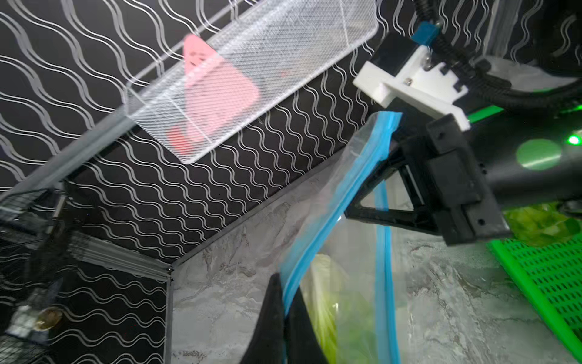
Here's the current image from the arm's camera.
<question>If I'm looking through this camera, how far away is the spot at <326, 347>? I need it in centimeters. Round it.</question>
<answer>35 cm</answer>
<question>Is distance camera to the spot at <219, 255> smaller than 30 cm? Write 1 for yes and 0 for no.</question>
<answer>0</answer>
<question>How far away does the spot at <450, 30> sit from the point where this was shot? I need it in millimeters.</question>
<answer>524 mm</answer>
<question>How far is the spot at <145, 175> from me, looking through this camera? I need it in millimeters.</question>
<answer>489 mm</answer>
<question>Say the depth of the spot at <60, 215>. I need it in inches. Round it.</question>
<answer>15 in</answer>
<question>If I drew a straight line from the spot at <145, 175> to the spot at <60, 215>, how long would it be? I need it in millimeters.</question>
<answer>155 mm</answer>
